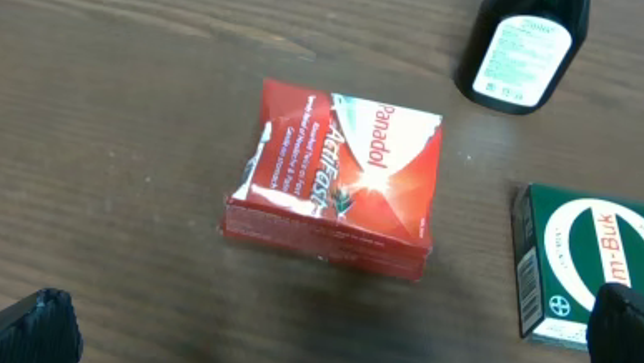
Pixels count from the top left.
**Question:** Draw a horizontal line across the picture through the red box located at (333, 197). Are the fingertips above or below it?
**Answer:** Below.

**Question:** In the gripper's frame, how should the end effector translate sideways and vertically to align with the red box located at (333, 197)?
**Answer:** 0.6cm right and 5.0cm down.

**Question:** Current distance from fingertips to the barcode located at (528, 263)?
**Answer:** ~15.7cm.

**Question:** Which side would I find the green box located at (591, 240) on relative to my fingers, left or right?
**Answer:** Right.

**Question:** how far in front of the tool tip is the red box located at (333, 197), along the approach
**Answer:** ~11.1cm.

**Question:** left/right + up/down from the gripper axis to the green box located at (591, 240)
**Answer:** 11.2cm right and 6.8cm down.

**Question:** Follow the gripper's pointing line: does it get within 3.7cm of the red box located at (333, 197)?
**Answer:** No.

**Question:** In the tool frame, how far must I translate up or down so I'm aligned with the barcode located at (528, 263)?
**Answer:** 7.8cm down.

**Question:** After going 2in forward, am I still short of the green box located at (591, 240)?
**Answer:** Yes.

